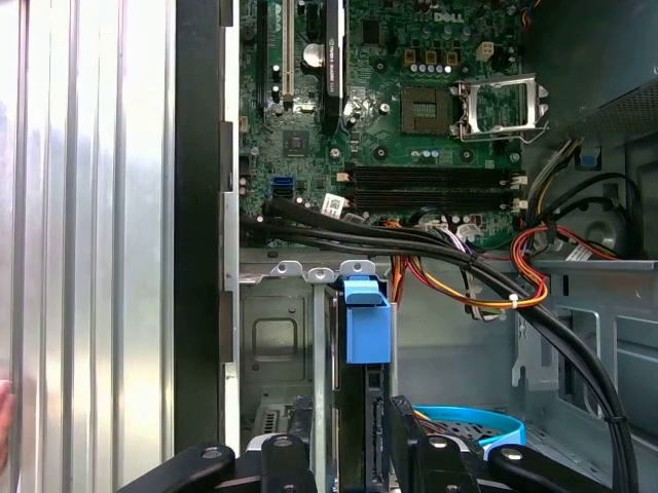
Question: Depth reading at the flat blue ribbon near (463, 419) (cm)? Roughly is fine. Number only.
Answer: 23

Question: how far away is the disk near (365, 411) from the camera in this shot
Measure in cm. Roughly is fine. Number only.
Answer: 19

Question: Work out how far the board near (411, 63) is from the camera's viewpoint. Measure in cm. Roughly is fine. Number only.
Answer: 34

